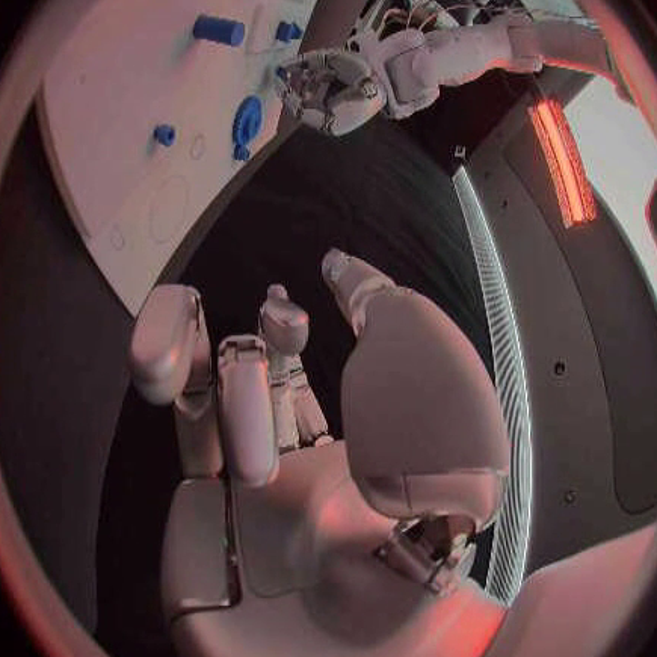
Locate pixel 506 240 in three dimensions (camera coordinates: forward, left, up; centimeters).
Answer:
(146.7, -176.0, 69.4)

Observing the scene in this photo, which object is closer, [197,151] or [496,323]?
[197,151]

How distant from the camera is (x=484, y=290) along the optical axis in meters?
1.701

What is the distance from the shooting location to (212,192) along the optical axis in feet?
0.797

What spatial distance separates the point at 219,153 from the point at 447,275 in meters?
1.560

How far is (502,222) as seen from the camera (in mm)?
1518

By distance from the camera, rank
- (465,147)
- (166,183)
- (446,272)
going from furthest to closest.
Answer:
(465,147) → (446,272) → (166,183)

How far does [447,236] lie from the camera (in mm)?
1522

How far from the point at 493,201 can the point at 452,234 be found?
0.793m

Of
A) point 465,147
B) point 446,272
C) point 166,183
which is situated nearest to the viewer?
point 166,183

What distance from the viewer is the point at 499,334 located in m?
1.493

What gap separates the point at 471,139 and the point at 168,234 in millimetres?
3134

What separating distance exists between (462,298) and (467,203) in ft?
4.320

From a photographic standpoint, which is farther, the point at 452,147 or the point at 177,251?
the point at 452,147

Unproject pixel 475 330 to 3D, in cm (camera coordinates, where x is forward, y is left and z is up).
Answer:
(144.6, -123.3, -1.3)

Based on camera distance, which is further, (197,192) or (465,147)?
(465,147)

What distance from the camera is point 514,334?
134.8 cm

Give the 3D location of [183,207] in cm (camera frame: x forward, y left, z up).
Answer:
(19.5, 17.8, 11.7)

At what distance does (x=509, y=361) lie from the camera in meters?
1.352

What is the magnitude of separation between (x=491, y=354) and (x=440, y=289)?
930 millimetres

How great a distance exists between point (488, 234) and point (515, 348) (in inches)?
40.12

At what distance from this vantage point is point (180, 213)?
19.4 centimetres

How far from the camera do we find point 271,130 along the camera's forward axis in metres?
0.328
